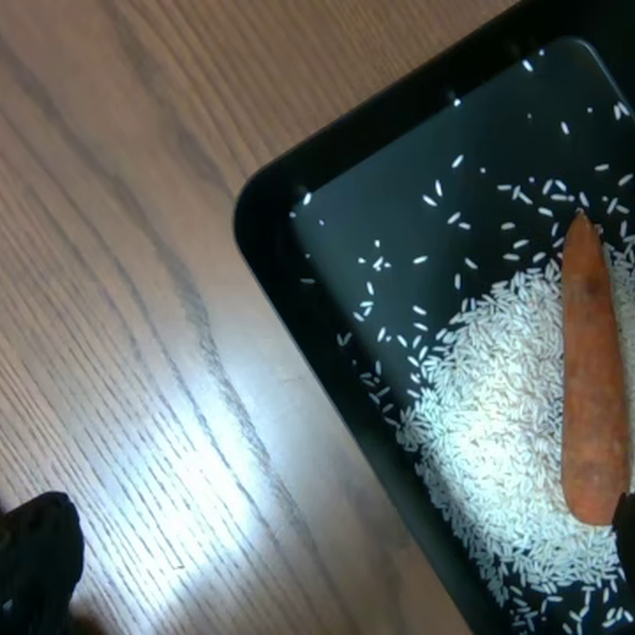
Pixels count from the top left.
<question>Rotating the image by a half turn, which half holds the carrot, right or left?</question>
<answer>left</answer>
<question>If the carrot must leave the photo by the nearest side, which way does it travel, right or left?</question>
<answer>right</answer>
